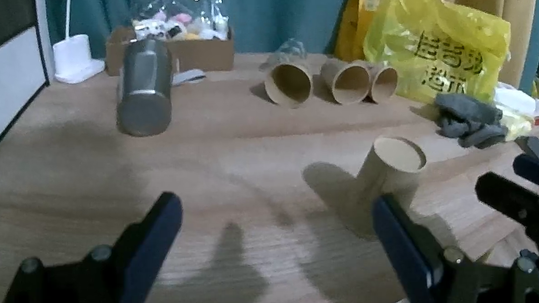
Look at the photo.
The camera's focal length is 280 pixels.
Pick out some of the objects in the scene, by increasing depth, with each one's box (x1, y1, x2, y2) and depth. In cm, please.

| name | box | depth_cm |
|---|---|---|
| brown cardboard tube | [348, 136, 427, 238] | 20.8 |
| dark gray bottle | [117, 37, 172, 136] | 31.2 |
| brown cardboard tube | [264, 62, 312, 108] | 46.4 |
| brown cardboard tube | [320, 58, 370, 105] | 49.6 |
| brown cardboard tube | [368, 66, 398, 103] | 49.6 |
| clear plastic bag | [259, 38, 307, 71] | 51.9 |
| cardboard box | [106, 27, 234, 76] | 52.1 |

